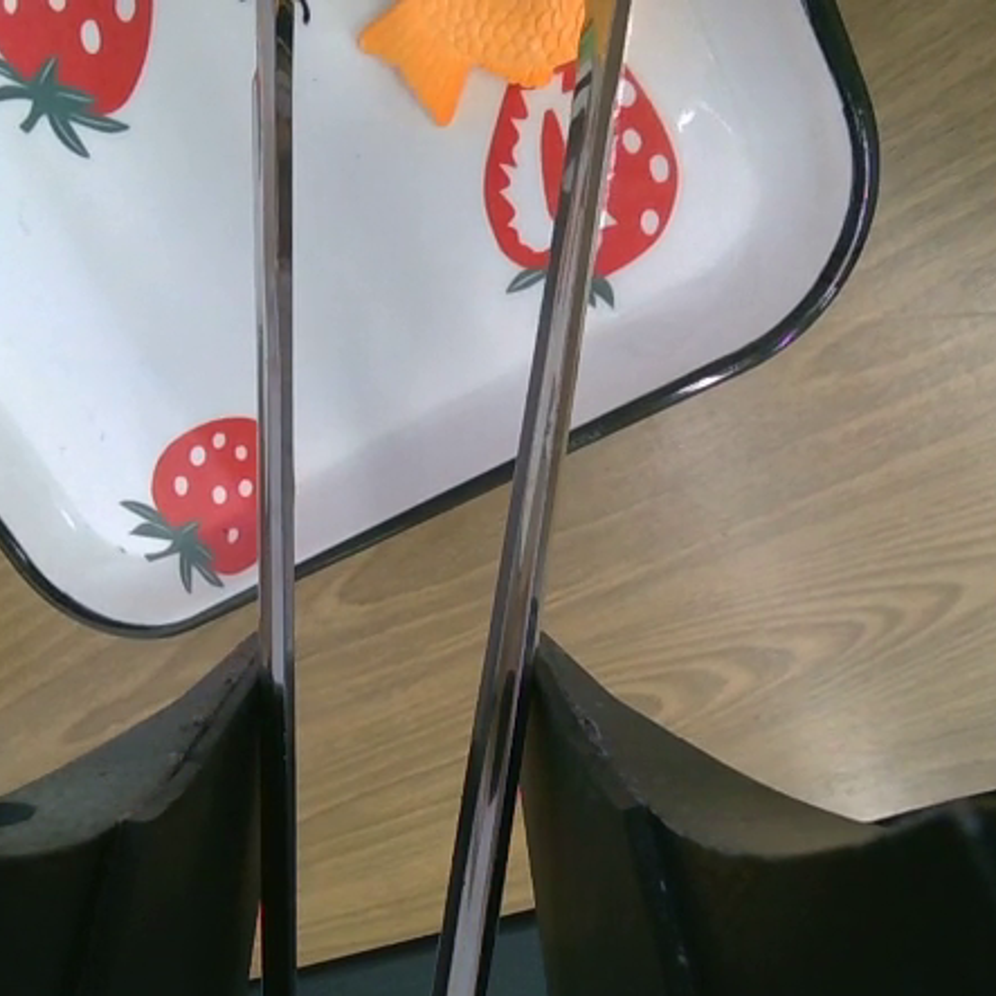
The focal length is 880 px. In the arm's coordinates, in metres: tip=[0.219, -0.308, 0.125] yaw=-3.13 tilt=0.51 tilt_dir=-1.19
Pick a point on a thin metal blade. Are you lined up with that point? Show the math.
Thin metal blade: pixel (493, 774)
Spot straight below the gripper: (473, 472)
Error right in the picture ≈ 0.020 m
Error up in the picture ≈ -0.003 m
Picture right, in the arm's axes = (cos(yaw), sin(yaw)) = (cos(-3.13), sin(-3.13)) = (-1.000, -0.012)
Picture up, in the arm's axes = (-sin(yaw), cos(yaw)) = (0.012, -1.000)
Move = error right × picture right + error up × picture up = 0.020 × (-1.000, -0.012) + (-0.003) × (0.012, -1.000) = (-0.020, 0.003) m
Target = tip + move = (0.219, -0.308) + (-0.020, 0.003) = (0.199, -0.305) m
Length of the move = √((-0.020)² + 0.003²) = 0.02022 m
Lined up (within 0.02 m)? 0.02022 ≥ 0.02, so no
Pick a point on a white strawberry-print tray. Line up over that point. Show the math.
White strawberry-print tray: pixel (3, 185)
Spot straight below the gripper: (473, 472)
Error right in the picture ≈ -0.135 m
Error up in the picture ≈ 0.073 m
Picture right, in the arm's axes = (cos(yaw), sin(yaw)) = (cos(-3.13), sin(-3.13)) = (-1.000, -0.012)
Picture up, in the arm's axes = (-sin(yaw), cos(yaw)) = (0.012, -1.000)
Move = error right × picture right + error up × picture up = -0.135 × (-1.000, -0.012) + 0.073 × (0.012, -1.000) = (0.136, -0.071) m
Target = tip + move = (0.219, -0.308) + (0.136, -0.071) = (0.355, -0.379) m
Length of the move = √(0.136² + (-0.071)²) = 0.153 m
Lined up before moving (within 0.02 m)? 0.153 ≥ 0.02, so no
